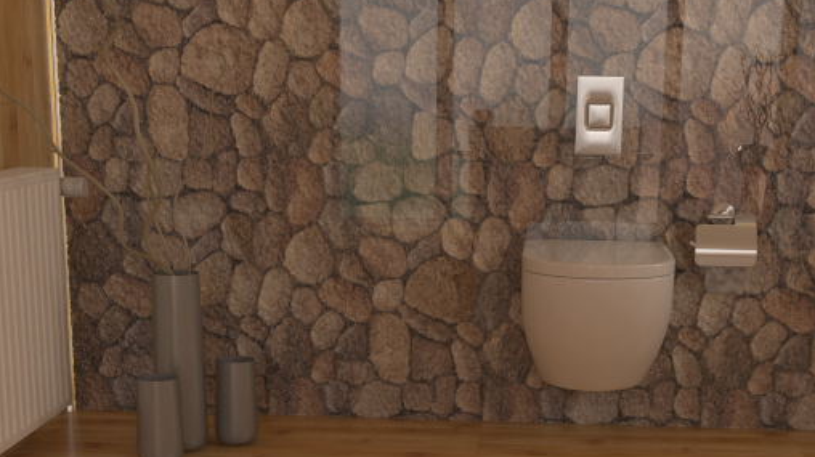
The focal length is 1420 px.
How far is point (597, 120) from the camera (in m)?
3.68
